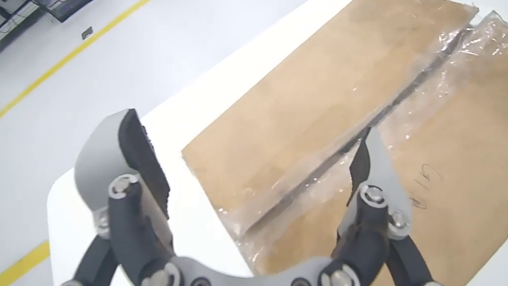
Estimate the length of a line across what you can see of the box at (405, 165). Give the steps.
Physical size ~ 24.1 cm
Edge pixels: (298, 46), (489, 258)
Size in the image = sqrt((489 - 298)**2 + (258 - 46)**2) = 285 px
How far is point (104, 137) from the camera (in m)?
0.091
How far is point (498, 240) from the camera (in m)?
0.149
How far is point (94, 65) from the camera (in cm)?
176.1
